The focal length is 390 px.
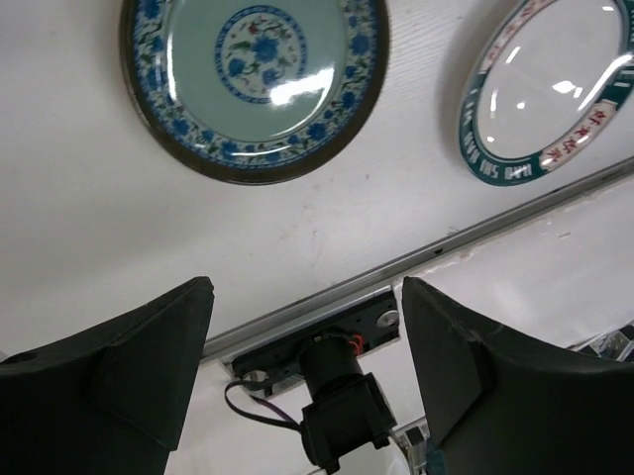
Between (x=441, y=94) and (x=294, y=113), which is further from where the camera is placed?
(x=441, y=94)

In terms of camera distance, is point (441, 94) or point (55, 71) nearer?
point (55, 71)

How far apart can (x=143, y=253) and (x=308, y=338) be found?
20.7 centimetres

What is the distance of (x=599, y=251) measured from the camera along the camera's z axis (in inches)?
21.56

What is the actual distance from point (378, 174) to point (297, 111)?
0.328 ft

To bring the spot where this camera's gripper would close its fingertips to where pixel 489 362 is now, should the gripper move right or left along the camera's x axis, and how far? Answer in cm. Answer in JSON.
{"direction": "right", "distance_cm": 3.8}

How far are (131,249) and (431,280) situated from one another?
12.43 inches

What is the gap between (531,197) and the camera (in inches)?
16.37

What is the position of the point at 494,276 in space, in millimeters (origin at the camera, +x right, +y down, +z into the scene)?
(223, 43, 492)

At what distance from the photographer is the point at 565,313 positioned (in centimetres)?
65.6

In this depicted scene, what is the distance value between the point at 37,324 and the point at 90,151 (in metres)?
0.162

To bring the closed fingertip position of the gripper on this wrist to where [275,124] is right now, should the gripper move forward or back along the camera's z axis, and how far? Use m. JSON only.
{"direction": "forward", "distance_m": 0.101}

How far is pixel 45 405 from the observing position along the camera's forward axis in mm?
60

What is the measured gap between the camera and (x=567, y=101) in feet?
1.082

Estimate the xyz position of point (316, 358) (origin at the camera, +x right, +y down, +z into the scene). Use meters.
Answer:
(-0.004, 0.123, 0.410)

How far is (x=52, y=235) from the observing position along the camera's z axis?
0.259m

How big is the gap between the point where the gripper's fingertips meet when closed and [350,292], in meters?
0.268

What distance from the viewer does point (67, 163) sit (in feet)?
0.765

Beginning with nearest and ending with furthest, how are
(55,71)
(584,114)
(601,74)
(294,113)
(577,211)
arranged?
(55,71) → (294,113) → (601,74) → (584,114) → (577,211)

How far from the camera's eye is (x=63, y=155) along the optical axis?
230 mm

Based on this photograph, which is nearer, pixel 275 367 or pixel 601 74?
pixel 601 74

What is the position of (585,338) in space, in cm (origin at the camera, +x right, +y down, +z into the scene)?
(55.0, 19.8, 79.2)

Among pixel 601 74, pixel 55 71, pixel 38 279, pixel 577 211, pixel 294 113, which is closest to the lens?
pixel 55 71

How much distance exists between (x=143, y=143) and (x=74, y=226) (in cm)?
7.8

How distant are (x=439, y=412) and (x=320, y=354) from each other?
0.318m

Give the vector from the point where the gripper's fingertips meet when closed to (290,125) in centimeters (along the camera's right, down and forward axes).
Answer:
(-1.3, -9.4, 10.5)

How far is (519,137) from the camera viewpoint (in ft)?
1.113
